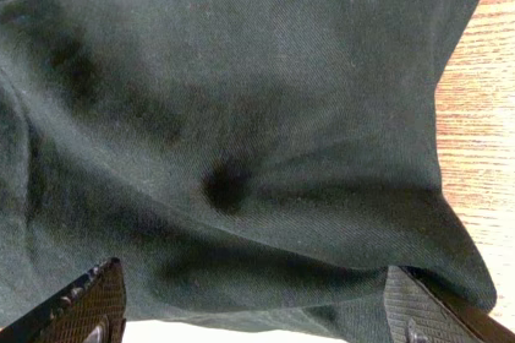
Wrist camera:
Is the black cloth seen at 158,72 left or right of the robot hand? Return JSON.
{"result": "left"}

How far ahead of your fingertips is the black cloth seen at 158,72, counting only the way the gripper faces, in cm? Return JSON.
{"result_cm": 7.9}

